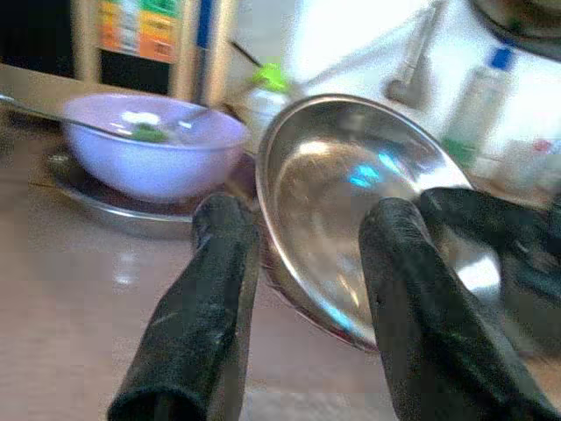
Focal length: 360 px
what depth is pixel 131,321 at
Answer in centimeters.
Depth: 18.7 cm.
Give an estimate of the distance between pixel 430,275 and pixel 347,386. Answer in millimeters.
Somewhere around 139 mm.
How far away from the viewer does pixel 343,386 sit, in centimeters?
Roughly 18.0 cm.
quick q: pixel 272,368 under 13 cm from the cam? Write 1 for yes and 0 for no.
0
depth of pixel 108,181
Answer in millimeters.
252 mm or so.
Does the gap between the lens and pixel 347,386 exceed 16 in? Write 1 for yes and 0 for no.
0
